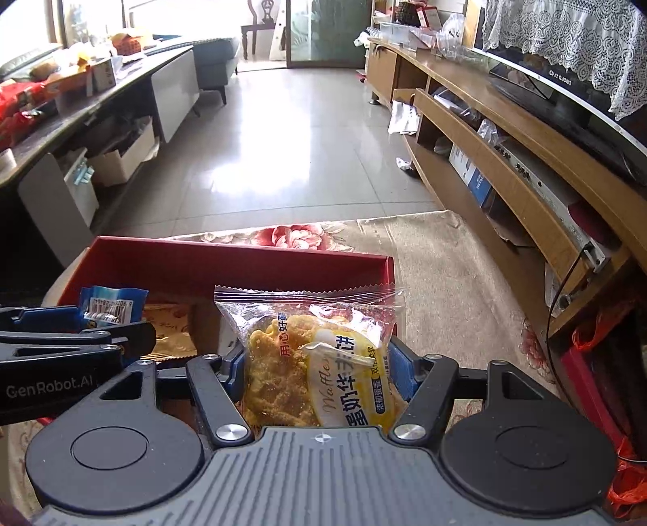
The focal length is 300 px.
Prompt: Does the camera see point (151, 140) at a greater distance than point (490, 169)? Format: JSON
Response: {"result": true}

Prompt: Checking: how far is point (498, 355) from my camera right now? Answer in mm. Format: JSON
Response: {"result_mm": 238}

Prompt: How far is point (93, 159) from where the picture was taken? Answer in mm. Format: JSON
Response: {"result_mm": 573}

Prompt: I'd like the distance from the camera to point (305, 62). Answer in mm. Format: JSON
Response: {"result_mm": 2018}

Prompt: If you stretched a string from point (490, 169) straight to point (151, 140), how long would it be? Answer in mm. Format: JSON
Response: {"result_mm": 936}

